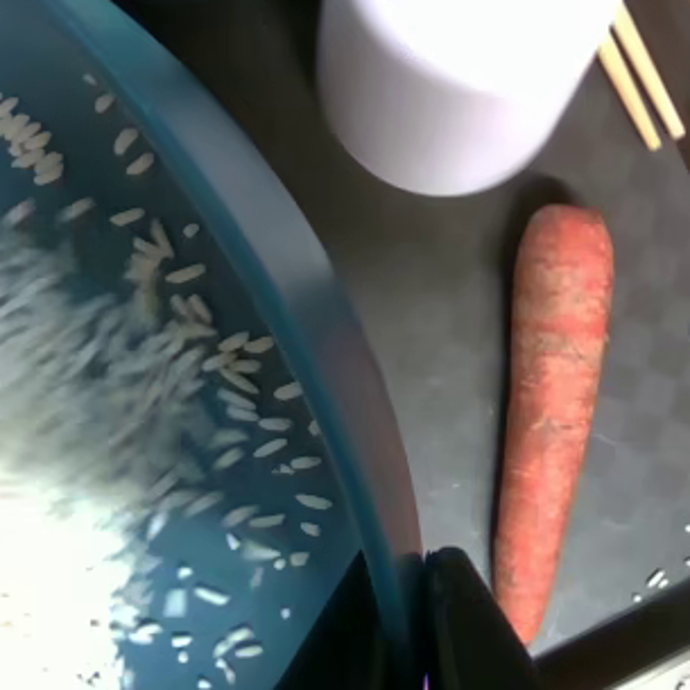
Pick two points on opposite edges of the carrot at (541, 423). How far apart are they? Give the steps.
Physical span ≈ 2.2 cm
Edge pixels: (507, 420), (588, 429)
Apparent span = sqrt((588 - 507)^2 + (429 - 420)^2) = 81 px
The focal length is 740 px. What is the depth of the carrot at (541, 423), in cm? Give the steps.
Depth = focal length * physical span / apparent span = 740 * 2.2 / 81 = 20.1 cm
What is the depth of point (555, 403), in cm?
20.0
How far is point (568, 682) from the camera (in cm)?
22.0
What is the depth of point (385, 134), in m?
0.182
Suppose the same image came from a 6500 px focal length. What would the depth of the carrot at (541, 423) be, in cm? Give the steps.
Depth = focal length * physical span / apparent span = 6500 * 2.2 / 81 = 176.5 cm
